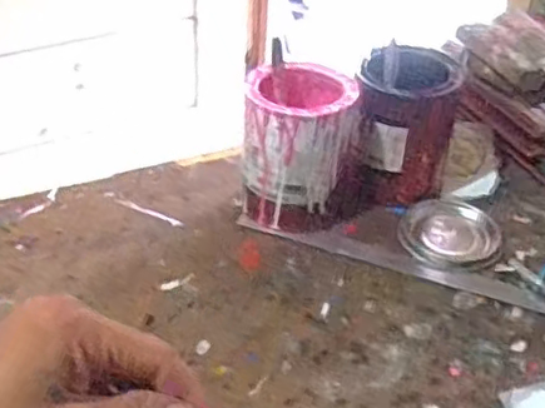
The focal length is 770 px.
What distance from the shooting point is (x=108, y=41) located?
1.645m

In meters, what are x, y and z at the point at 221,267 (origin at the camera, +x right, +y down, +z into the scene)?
(-0.050, 0.062, 0.745)

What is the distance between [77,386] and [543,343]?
489mm

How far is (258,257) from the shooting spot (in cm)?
75.6

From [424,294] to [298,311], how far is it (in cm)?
12.0

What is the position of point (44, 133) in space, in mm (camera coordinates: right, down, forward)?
(-498, -155, 1660)

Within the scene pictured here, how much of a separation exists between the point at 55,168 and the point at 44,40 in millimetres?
289

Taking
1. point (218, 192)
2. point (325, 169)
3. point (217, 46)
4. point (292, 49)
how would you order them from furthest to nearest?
point (292, 49), point (217, 46), point (218, 192), point (325, 169)

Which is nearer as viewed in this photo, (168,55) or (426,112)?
(426,112)

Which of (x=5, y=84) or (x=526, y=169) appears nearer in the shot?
(x=526, y=169)

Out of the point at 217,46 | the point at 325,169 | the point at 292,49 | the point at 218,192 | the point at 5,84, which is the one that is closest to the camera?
the point at 325,169

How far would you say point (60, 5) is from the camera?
1.554 metres

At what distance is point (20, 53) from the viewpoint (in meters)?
1.566

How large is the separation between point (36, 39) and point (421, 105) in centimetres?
106.0

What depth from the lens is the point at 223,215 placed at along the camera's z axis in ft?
2.637

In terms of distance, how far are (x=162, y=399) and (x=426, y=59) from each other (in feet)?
1.911

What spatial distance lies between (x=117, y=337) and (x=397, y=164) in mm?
530

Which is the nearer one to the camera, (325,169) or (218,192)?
(325,169)

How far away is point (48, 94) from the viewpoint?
1.627m

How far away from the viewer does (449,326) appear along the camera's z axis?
689 millimetres

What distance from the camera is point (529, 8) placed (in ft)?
3.179

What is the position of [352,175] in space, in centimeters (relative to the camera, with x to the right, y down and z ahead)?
(8.3, -2.9, 79.6)

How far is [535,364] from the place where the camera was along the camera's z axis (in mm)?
655
